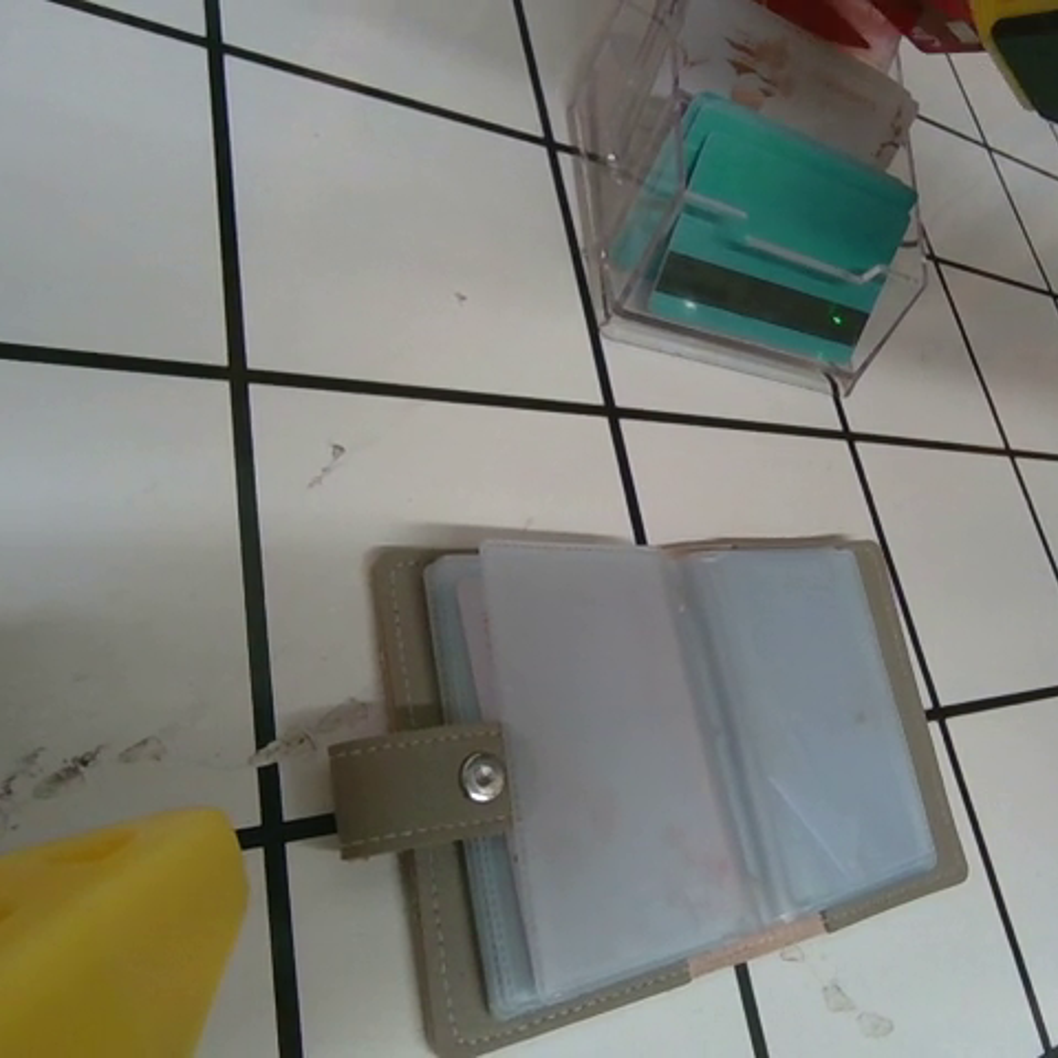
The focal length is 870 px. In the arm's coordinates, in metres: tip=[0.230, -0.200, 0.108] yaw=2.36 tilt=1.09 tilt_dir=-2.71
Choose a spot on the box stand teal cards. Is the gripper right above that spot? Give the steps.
Box stand teal cards: pixel (783, 234)
Where the gripper would land: (377, 923)
Offset right in the image: about 0.079 m
Offset up in the image: about 0.195 m
Image right, in the arm's axes = (cos(yaw), sin(yaw)) = (cos(2.36), sin(2.36)) = (-0.710, 0.704)
Image up, in the arm's axes = (-sin(yaw), cos(yaw)) = (-0.704, -0.710)
Move = offset right * image right + offset up * image up = 0.079 * (-0.710, 0.704) + 0.195 * (-0.704, -0.710) = (-0.193, -0.083) m
New position = tip + move = (0.230, -0.200) + (-0.193, -0.083) = (0.037, -0.283) m
Length of the move = sqrt((-0.193)^2 + (-0.083)^2) = 0.210 m
Lined up (within 0.02 m)? 0.210 >= 0.02, so no
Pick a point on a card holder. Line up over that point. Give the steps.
Card holder: pixel (662, 772)
Where the gripper would land: (377, 923)
Offset right in the image: about 0.057 m
Offset up in the image: about 0.034 m
Image right, in the arm's axes = (cos(yaw), sin(yaw)) = (cos(2.36), sin(2.36)) = (-0.710, 0.704)
Image up, in the arm's axes = (-sin(yaw), cos(yaw)) = (-0.704, -0.710)
Move = offset right * image right + offset up * image up = 0.057 * (-0.710, 0.704) + 0.034 * (-0.704, -0.710) = (-0.064, 0.016) m
New position = tip + move = (0.230, -0.200) + (-0.064, 0.016) = (0.166, -0.184) m
Length of the move = sqrt((-0.064)^2 + 0.016^2) = 0.066 m
Lined up before the move (within 0.02 m)? 0.066 >= 0.02, so no
